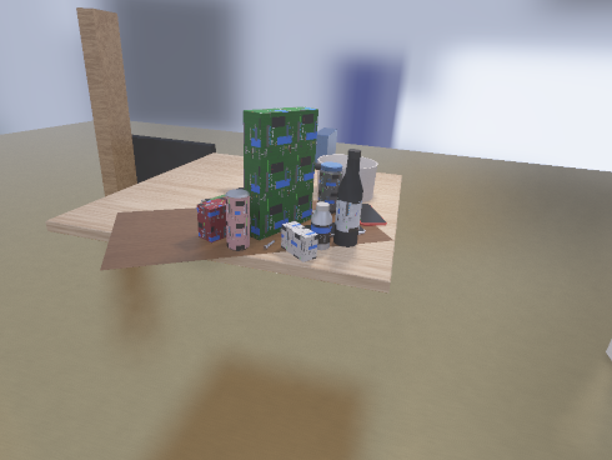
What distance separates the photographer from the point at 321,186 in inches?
43.47

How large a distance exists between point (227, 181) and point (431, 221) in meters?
1.865

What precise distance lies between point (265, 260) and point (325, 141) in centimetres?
210.4

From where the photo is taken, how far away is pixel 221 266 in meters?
2.016

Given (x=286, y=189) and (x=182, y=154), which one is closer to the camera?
(x=286, y=189)

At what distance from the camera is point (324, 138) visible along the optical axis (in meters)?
2.801

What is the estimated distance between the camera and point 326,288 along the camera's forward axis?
1881 millimetres

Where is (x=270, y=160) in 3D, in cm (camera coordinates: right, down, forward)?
(-8.2, -16.2, 87.8)

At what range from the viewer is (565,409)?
4.175 ft

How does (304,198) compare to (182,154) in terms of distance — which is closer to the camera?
(304,198)

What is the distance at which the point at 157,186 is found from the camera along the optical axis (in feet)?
4.174

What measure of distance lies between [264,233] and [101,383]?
0.827 metres

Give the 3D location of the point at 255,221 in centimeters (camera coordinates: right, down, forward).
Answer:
(-12.2, -2.1, 92.2)

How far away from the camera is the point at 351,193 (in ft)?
2.861

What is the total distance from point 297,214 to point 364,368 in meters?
0.701

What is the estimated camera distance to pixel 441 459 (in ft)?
3.568
